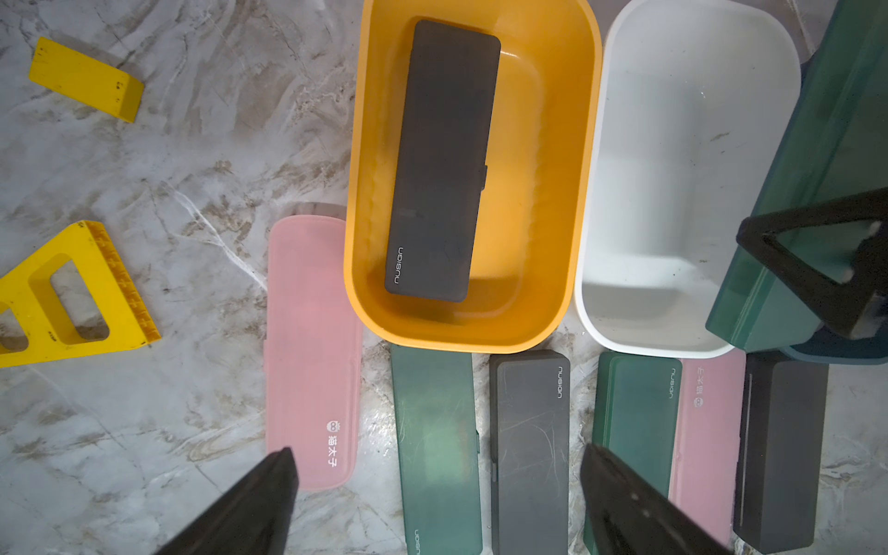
[request] Along whichever side is longest, how long is the pink pencil case at pixel (316, 328), in cm? Answer in a sentence.
[reply] The length of the pink pencil case at pixel (316, 328) is about 21 centimeters.
[request] Set the gripper width for the black case at pixel (454, 56): how wide is it, in cm? Answer in a sentence.
[reply] Side to side, the width of the black case at pixel (454, 56) is about 7 centimeters.
[request] Tell me the width of the pink pencil case at pixel (316, 328) in the real world. Give it in cm. Answer in a sentence.
[reply] Width-wise, the pink pencil case at pixel (316, 328) comes in at 8 centimeters.
